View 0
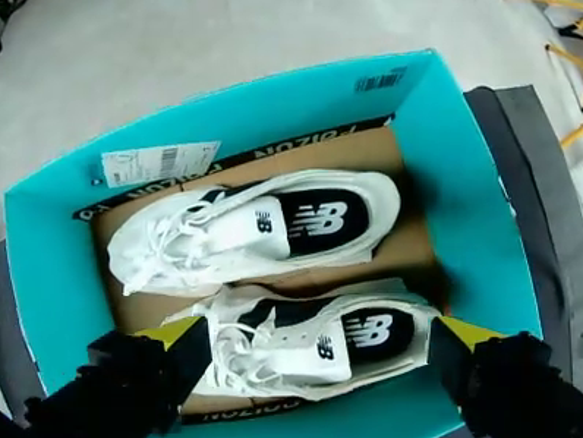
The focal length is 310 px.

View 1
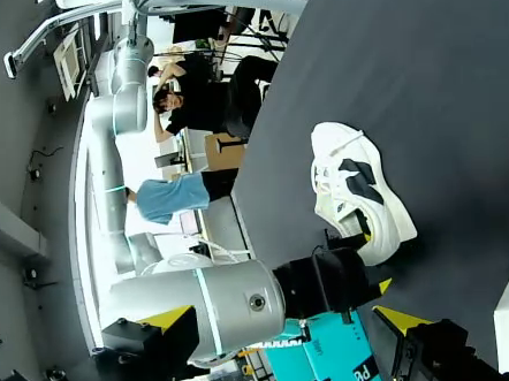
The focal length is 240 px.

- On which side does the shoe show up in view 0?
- Left.
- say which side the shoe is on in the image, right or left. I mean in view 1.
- Right.
